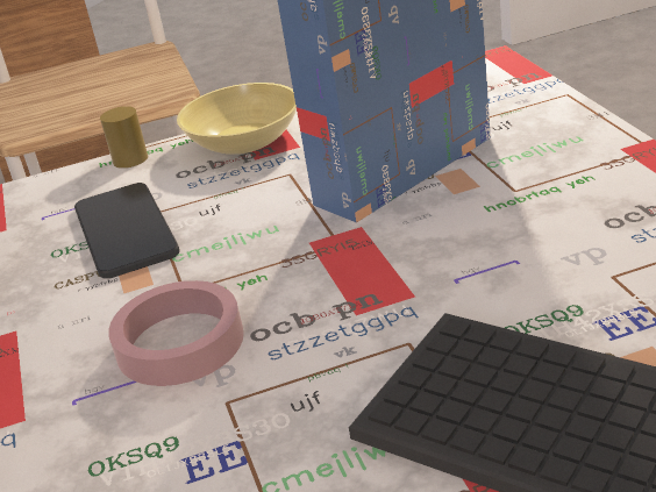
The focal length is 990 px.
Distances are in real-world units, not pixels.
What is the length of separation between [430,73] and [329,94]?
113mm

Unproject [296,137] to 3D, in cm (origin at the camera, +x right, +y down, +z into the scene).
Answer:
(-3.3, -11.2, 102.2)

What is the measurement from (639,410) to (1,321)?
50.2cm

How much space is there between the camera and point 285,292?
0.784 meters

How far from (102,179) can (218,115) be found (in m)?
0.144

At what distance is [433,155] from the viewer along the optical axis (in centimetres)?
90.3

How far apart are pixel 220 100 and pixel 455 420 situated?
56.0cm

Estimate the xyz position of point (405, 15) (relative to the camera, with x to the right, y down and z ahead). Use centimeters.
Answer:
(6.4, -19.1, 82.2)

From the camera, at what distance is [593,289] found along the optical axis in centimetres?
73.0

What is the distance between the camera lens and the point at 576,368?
635mm

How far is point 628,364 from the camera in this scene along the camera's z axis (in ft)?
2.067

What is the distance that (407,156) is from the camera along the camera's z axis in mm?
879

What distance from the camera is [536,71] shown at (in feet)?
3.524

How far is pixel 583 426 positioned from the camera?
23.22 inches

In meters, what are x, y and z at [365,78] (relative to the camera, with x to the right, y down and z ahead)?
(0.031, -0.137, 0.812)

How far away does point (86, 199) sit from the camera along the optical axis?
954mm

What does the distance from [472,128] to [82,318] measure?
0.399m

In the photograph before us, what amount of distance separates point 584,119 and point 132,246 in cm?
44.8
